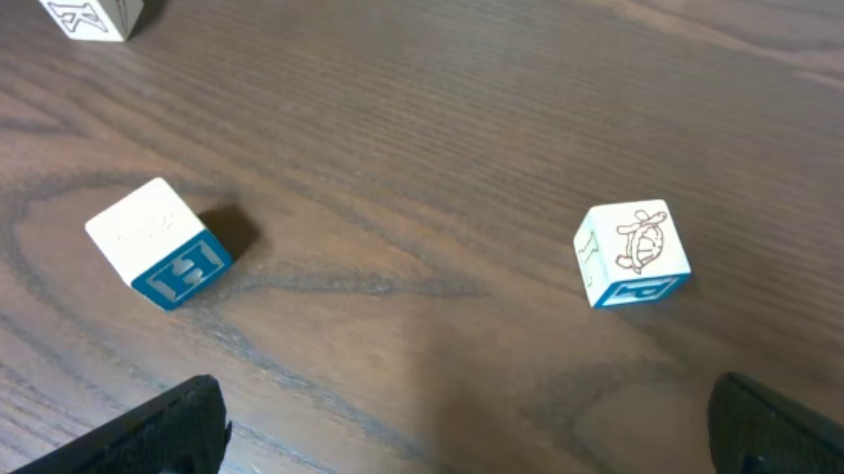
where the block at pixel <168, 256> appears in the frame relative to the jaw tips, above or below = above
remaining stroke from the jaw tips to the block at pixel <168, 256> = 8 centimetres
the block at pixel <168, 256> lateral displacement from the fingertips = 10 centimetres to the left
